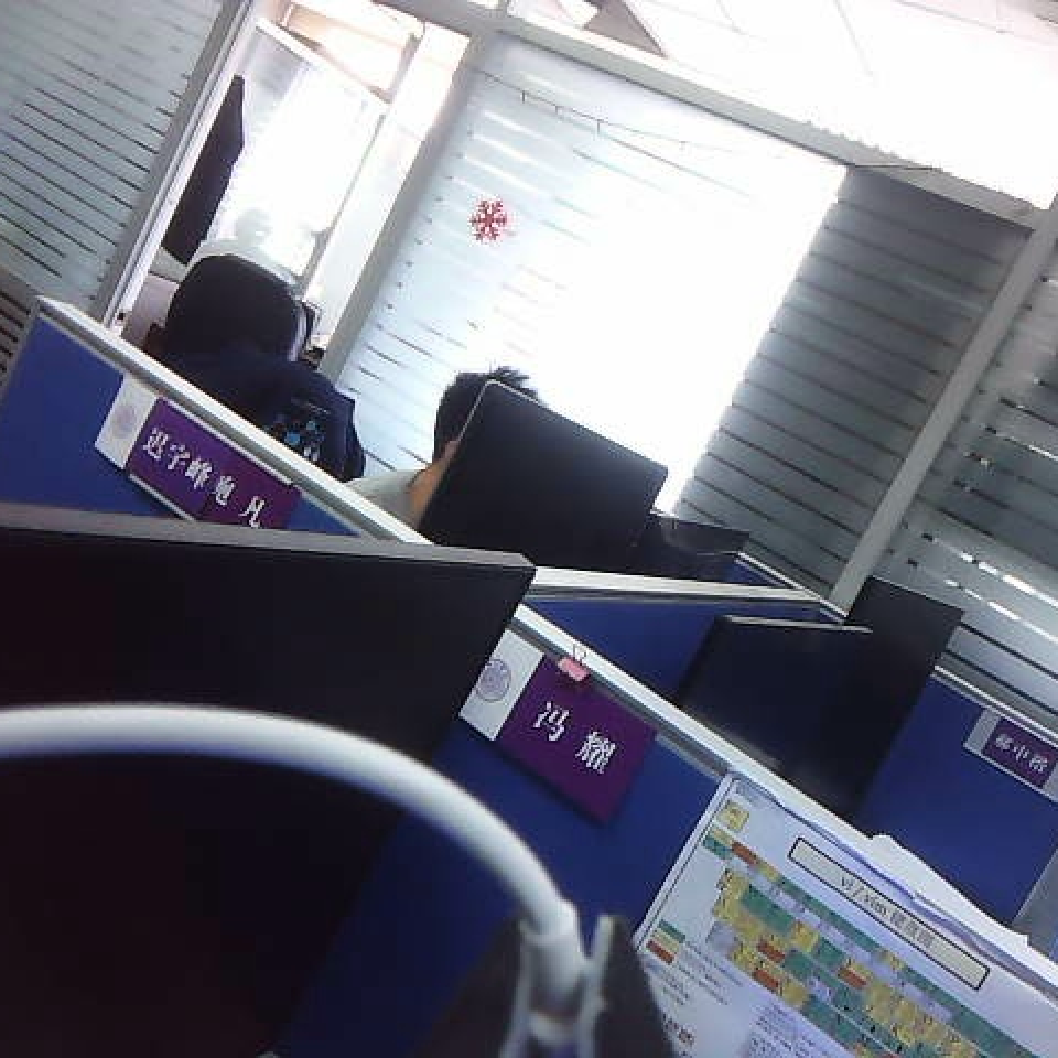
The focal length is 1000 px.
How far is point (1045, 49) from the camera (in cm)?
253.2
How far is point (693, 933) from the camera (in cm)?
74.5
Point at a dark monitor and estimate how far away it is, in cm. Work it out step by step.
Position in the image: (538, 486)
Endpoints: (454, 456), (633, 540)
Size in pixels = sqrt((633 - 454)**2 + (540 - 456)**2) = 198 px
Physical size ~ 27.5 cm
Depth = focal length * physical size / size in pixels = 1000 * 27.5 / 198 = 138.9 cm
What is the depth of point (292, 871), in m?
0.540
